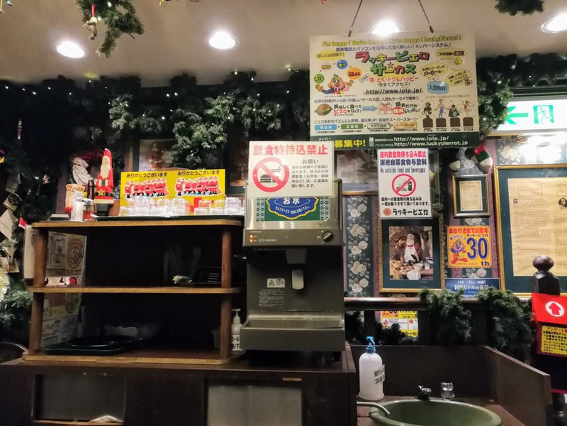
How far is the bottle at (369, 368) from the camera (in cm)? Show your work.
Edges: (372, 336), (371, 401)
True size ≈ 26.9 cm
Apparent size = √((372 - 371)² + (401 - 336)²) = 65 px
Focal length ≈ 440 px
Depth = focal length · true size / apparent size = 440 · 26.9 / 65 = 182.1 cm
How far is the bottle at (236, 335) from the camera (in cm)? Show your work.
Edges: (233, 308), (238, 356)
True size ≈ 18.1 cm
Apparent size = √((238 - 233)² + (356 - 308)²) = 48 px
Depth = focal length · true size / apparent size = 440 · 18.1 / 48 = 165.9 cm
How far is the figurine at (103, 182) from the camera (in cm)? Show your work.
Edges: (104, 148), (104, 215)
True size ≈ 27.7 cm
Apparent size = 215 - 148 = 67 px
Depth = focal length · true size / apparent size = 440 · 27.7 / 67 = 181.9 cm
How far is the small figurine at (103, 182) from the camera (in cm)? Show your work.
Edges: (105, 148), (105, 215)
True size ≈ 27.7 cm
Apparent size = 215 - 148 = 67 px
Depth = focal length · true size / apparent size = 440 · 27.7 / 67 = 181.9 cm
